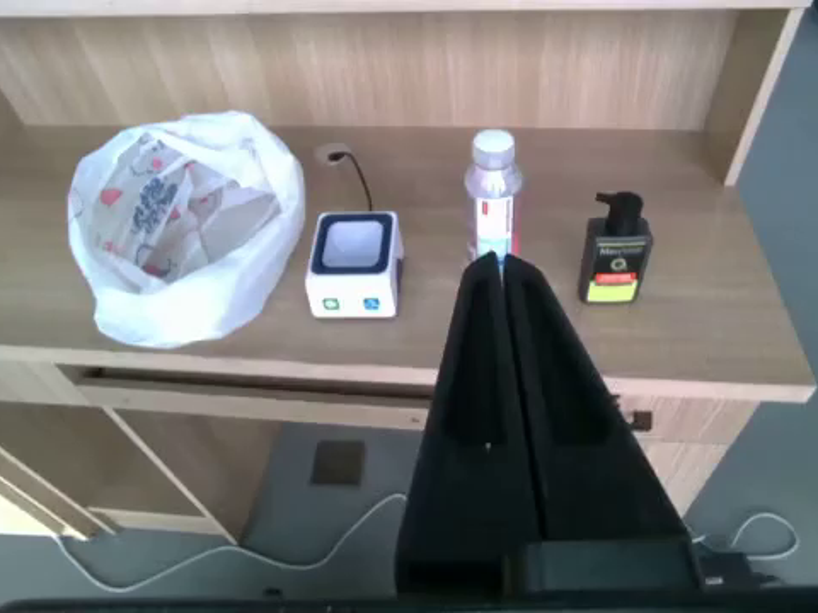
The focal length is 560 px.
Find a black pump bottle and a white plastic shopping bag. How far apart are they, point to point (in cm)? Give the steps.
Black pump bottle: pixel (616, 252), depth ≈ 57.8 cm
White plastic shopping bag: pixel (181, 218), depth ≈ 72.9 cm
Difference in the image plane ≈ 53.1 cm
Depth difference = 72.9 − 57.8 = 15.1 cm
Total distance = √(difference in the image plane² + depth difference²) = √(53.1² + 15.1²) = 55.2 cm
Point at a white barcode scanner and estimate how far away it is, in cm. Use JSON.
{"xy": [355, 264], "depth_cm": 61.3}
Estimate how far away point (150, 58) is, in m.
0.834
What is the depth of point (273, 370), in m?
0.610
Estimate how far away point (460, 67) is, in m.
0.807
